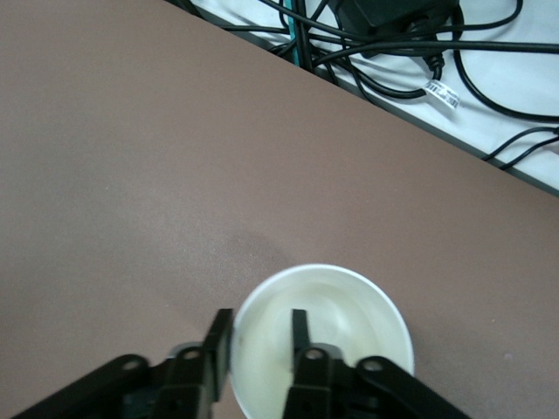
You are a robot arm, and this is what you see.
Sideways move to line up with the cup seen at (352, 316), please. 5 cm to the right
